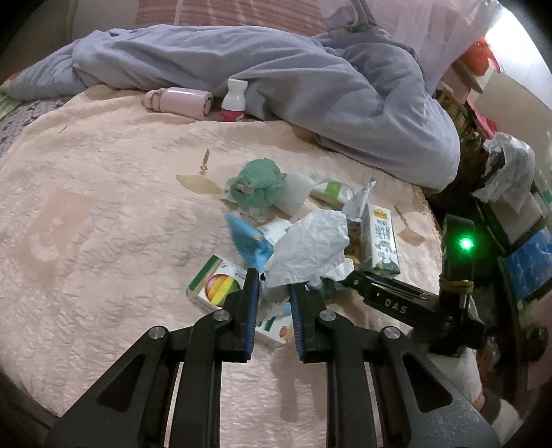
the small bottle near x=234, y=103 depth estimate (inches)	14.4
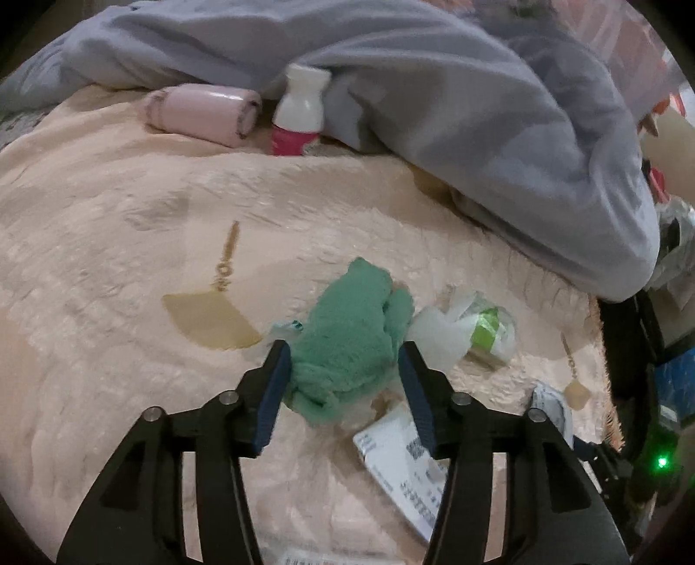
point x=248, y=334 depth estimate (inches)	6.7
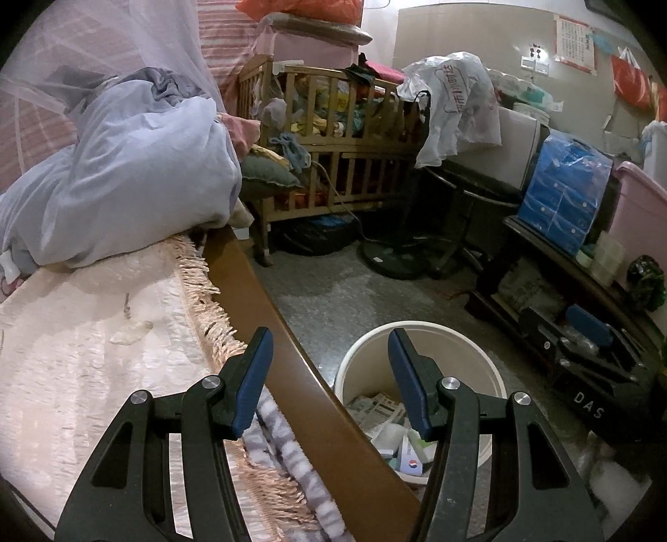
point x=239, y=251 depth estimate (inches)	15.2
